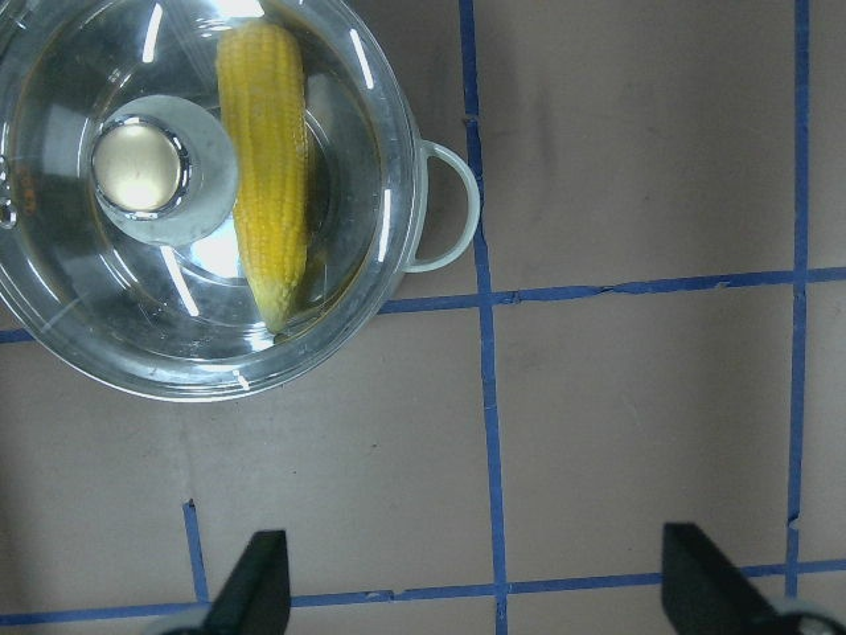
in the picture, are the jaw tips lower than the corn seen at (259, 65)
Yes
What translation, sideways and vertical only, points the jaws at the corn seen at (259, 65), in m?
Left: 0.106 m, up: 0.179 m
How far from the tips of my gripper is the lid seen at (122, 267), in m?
0.312 m
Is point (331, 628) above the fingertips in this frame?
No
